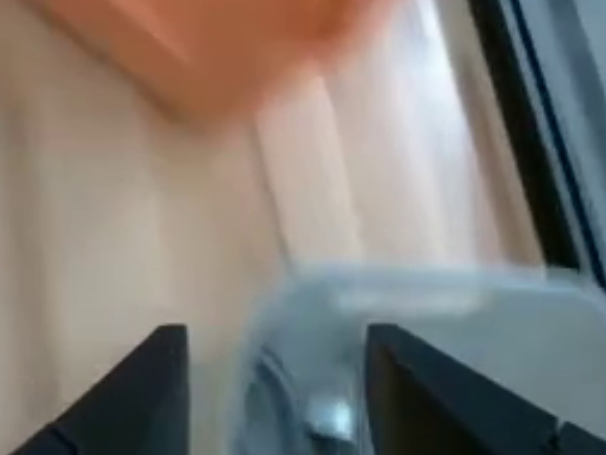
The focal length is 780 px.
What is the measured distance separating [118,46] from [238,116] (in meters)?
0.054

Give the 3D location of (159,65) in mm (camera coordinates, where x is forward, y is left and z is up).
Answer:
(290, 55, 61)

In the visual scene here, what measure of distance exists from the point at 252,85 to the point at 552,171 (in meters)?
0.170

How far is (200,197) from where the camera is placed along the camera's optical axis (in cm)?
31.2

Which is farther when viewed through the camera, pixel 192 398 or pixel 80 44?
pixel 80 44

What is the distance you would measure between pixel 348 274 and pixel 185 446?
0.479 ft

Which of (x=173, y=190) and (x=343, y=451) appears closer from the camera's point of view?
(x=343, y=451)

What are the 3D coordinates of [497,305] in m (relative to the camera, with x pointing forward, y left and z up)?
(0.278, -0.066, -0.027)

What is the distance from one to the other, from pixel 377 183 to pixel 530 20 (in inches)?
5.41

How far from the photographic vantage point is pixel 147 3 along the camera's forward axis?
0.327 m

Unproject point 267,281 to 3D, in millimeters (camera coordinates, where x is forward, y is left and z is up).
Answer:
(313, 15, -22)

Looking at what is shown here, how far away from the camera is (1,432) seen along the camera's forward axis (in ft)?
0.816

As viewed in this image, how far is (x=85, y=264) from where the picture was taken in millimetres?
281

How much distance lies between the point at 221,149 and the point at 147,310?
0.253ft

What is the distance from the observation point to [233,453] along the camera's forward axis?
0.224 meters

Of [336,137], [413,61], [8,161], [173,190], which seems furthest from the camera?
[413,61]

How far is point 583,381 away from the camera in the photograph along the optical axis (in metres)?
0.288

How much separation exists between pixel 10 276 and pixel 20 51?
0.301 ft

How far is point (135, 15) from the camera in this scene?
0.271 metres

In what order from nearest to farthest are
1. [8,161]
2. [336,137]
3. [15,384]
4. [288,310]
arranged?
[288,310] → [15,384] → [8,161] → [336,137]

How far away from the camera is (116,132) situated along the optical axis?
0.304 m

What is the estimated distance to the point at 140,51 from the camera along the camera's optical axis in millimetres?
288

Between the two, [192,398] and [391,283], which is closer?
[391,283]
